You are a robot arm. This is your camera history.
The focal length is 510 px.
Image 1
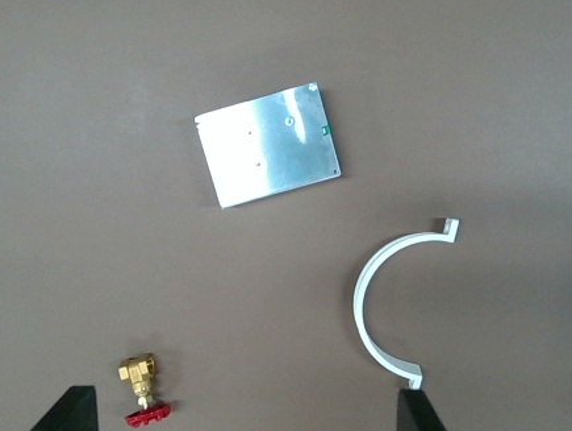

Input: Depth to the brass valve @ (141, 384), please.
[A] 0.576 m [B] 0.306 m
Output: A
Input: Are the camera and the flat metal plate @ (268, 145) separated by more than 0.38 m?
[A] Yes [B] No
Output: A
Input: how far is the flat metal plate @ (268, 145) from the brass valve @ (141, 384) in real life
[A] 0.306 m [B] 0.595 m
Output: A
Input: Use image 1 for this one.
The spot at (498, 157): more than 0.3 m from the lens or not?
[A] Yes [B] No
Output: A
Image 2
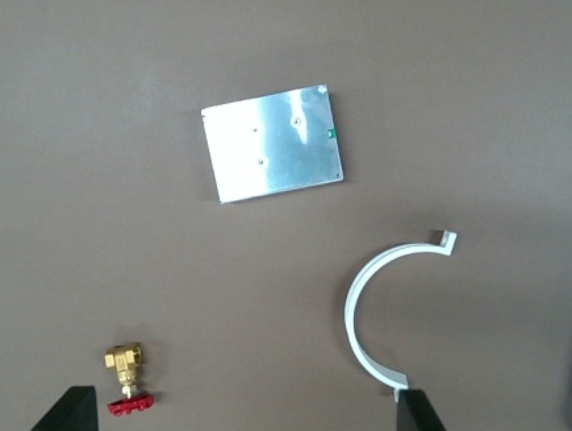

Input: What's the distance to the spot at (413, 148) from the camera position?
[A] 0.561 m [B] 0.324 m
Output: A
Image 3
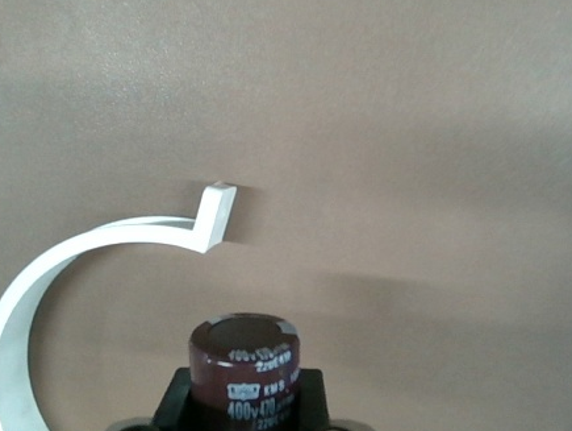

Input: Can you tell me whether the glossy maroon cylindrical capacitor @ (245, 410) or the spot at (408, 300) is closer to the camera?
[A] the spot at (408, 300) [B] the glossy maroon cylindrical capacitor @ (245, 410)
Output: B
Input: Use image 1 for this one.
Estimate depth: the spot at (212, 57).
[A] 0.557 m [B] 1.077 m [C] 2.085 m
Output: A
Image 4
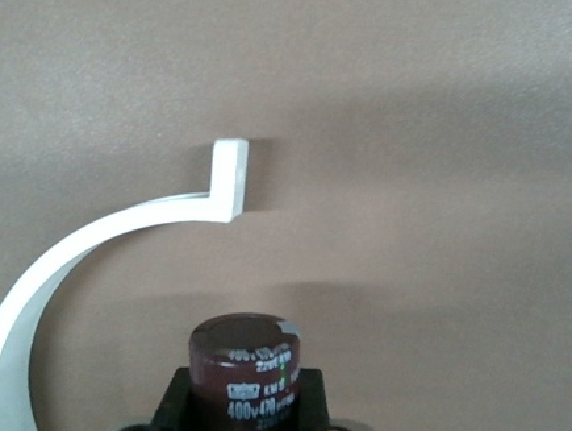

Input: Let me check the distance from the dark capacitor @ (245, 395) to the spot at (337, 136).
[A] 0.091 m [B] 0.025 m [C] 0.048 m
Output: A
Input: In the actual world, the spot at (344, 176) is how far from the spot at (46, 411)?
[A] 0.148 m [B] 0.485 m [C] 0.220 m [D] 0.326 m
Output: A
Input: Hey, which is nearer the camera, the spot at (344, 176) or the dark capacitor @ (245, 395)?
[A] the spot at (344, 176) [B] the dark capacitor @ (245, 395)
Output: B
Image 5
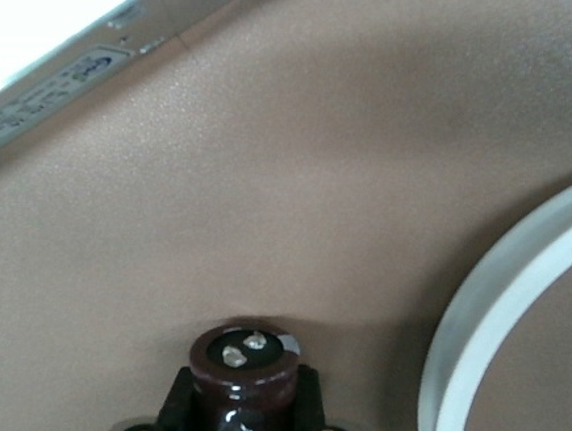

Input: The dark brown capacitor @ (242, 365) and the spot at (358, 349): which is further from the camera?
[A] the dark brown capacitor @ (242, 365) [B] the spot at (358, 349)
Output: B
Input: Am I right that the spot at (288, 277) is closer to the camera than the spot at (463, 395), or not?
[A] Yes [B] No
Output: B
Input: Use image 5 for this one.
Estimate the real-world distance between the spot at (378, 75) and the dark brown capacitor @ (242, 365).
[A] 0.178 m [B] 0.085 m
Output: B
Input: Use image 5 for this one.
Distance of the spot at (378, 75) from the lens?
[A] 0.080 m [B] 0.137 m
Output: B
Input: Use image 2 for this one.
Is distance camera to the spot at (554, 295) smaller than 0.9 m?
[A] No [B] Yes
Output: B
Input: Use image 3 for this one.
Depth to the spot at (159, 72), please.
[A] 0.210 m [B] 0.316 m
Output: A
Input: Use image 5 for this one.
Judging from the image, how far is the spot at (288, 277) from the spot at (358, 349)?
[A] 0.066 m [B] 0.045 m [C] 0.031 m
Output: C
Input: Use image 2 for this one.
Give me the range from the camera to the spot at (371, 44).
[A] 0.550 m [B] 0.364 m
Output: A
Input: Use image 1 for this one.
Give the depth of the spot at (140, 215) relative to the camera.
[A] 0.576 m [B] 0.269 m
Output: A
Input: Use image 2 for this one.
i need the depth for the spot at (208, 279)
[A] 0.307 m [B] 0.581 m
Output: B
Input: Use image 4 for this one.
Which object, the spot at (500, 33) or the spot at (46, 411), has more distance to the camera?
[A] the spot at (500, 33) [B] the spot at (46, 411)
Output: B
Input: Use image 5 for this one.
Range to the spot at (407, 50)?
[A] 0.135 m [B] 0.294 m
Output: A
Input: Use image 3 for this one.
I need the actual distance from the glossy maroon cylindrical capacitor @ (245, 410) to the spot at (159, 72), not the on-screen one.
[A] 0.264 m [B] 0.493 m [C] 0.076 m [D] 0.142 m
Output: D
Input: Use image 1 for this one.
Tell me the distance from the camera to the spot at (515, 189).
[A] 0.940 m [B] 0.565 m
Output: B
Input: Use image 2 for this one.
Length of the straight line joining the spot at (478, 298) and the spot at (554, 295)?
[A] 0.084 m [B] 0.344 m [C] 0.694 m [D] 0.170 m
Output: A
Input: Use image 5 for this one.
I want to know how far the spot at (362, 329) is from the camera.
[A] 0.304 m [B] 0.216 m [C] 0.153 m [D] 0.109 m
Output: C
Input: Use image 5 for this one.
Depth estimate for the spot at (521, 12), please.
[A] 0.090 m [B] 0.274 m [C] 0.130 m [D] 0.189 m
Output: C
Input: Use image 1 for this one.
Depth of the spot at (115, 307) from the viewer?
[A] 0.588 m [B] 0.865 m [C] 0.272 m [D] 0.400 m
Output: A
